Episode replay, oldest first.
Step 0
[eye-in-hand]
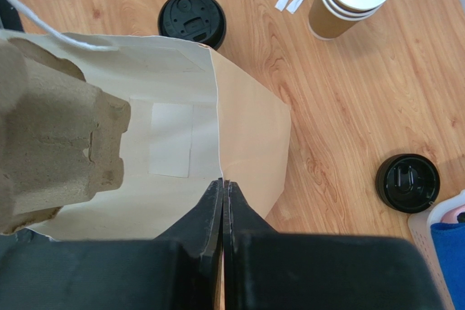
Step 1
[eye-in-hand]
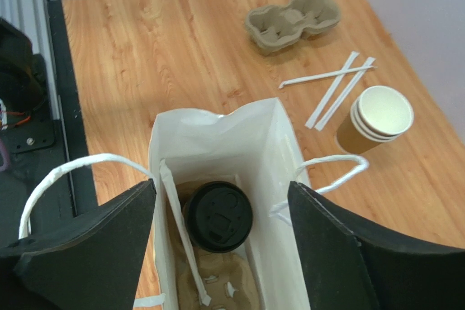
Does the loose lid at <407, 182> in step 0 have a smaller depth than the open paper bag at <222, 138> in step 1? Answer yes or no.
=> no
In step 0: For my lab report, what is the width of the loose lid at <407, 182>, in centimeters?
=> about 9.3 cm
